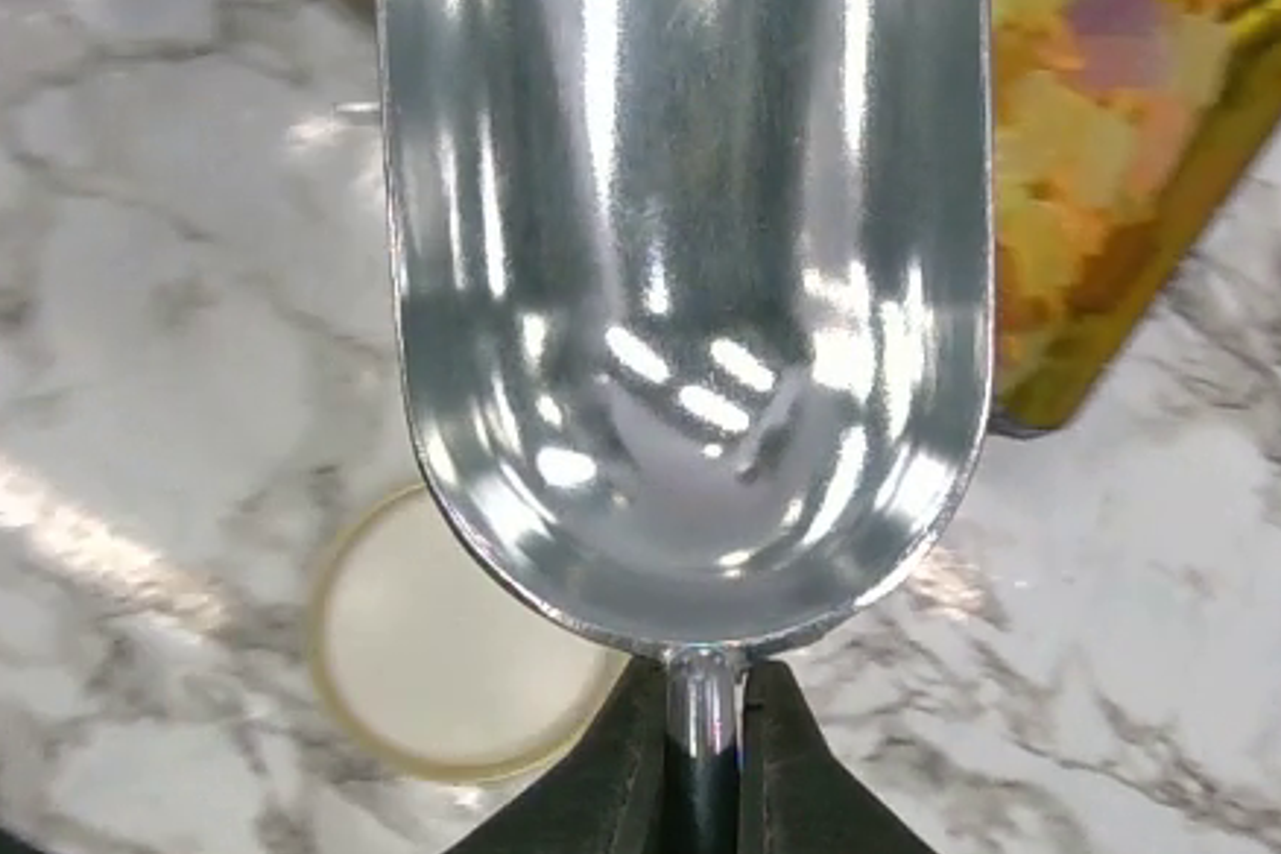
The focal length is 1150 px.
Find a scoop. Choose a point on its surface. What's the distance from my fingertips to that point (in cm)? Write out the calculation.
Where the fingertips would meet: at (718, 682), depth ≈ 14.9 cm
Scoop: at (688, 112), depth ≈ 11.2 cm
Forward = object depth - fingertip depth = 11.2 - 14.9 = -3.7 cm
Right of the fingertips ≈ -0.1 cm
Down from the fingertips ≈ -6.0 cm
Straight-line distance = sqrt(forward^2 + right^2 + down^2) = sqrt((-3.7)^2 + (-0.1)^2 + (-6.0)^2) = 7.0 cm
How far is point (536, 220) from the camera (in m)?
0.114
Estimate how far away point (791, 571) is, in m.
0.114
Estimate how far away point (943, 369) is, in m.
0.114
